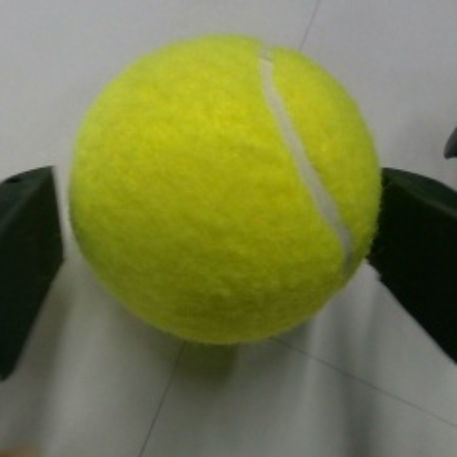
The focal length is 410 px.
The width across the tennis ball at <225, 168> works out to 5.3 centimetres.
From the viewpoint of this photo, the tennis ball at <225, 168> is 6.4 centimetres away.
